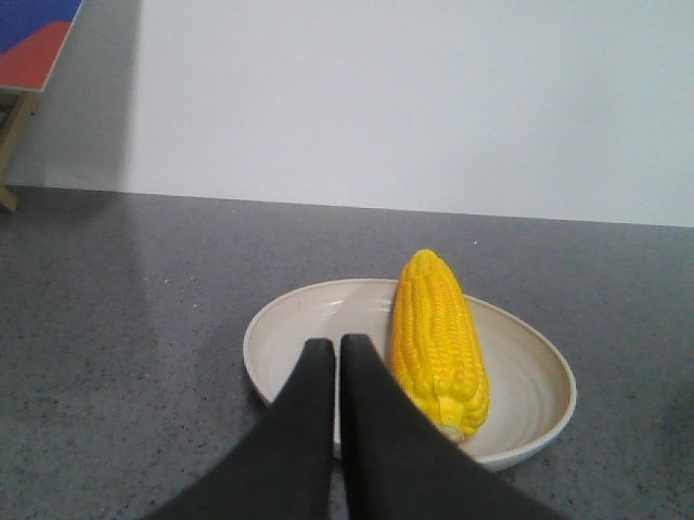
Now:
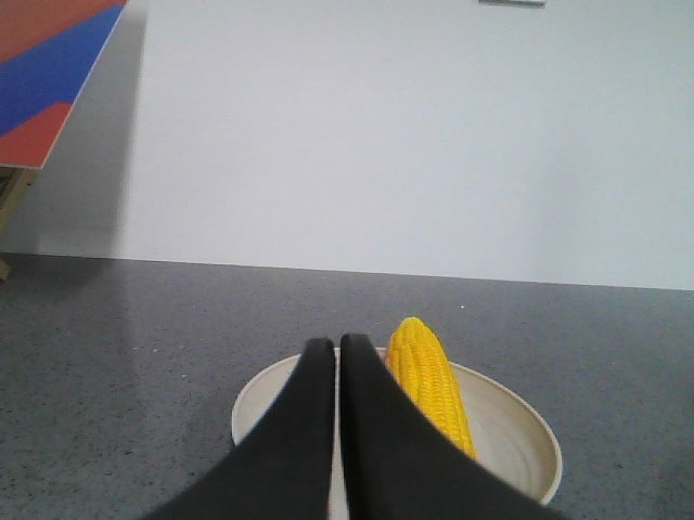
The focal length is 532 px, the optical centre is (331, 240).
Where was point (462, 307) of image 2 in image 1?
[475, 243]
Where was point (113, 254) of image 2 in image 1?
[120, 187]
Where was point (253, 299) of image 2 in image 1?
[263, 233]
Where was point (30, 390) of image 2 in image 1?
[42, 318]
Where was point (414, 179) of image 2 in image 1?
[429, 111]
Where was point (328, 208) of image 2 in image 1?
[339, 142]
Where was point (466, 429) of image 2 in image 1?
[480, 358]
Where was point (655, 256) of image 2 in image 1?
[676, 192]
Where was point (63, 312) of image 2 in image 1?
[72, 243]
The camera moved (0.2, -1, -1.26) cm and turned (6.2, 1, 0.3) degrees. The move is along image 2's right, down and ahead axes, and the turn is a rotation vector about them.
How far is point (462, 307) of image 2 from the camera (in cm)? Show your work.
In image 1: (475, 243)
Lens distortion: small
Corrected for the turn = (475, 243) rotated by (-6.2, -1, -0.3) degrees = (466, 300)
Parallax in y = 300 - 307 = -7 px, too small to triangulate
Depth by eye ~ 62.6 cm
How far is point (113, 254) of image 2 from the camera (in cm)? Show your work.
In image 1: (120, 187)
Lens distortion: small
Corrected for the turn = (120, 187) rotated by (-6.2, -1, -0.3) degrees = (110, 246)
Parallax in y = 246 - 254 = -8 px, too small to triangulate
Depth by eye ~ 70.8 cm
